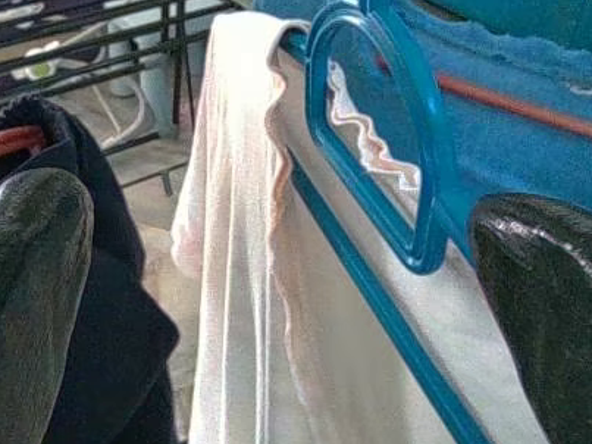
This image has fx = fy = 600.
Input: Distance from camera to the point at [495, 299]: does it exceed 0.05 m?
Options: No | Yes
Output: Yes
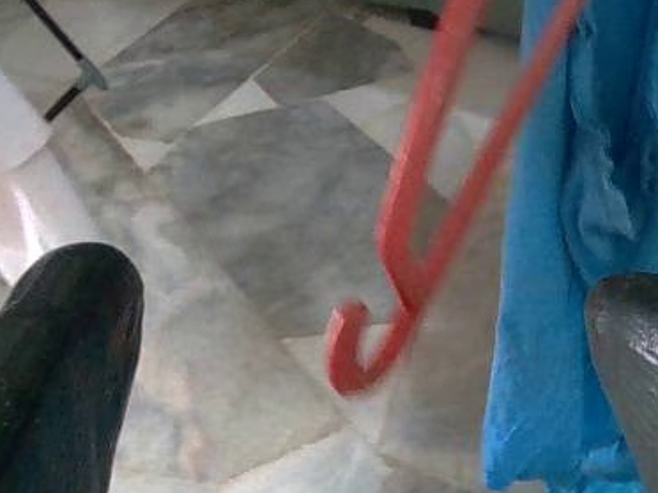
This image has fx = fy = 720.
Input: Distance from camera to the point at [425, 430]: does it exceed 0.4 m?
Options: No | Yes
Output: Yes
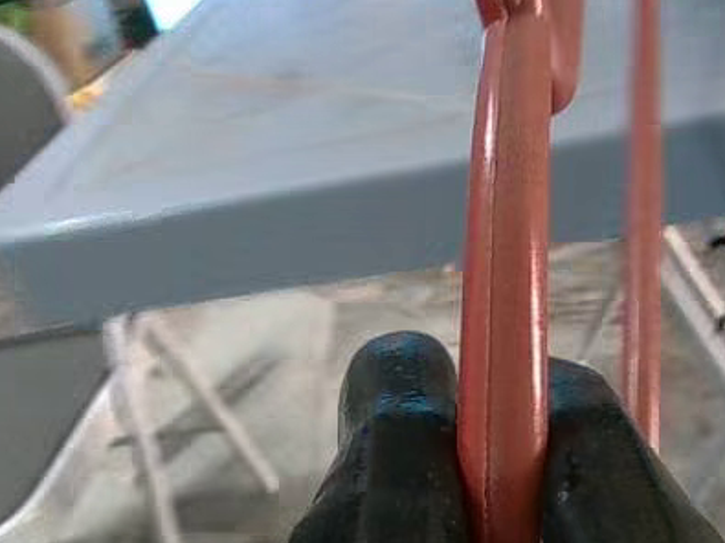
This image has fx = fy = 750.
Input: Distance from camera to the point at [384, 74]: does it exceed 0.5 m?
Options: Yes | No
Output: No
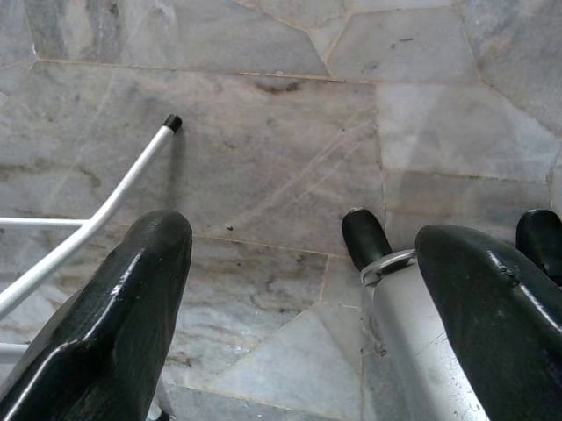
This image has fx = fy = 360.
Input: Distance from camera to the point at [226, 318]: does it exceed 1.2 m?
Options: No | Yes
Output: No
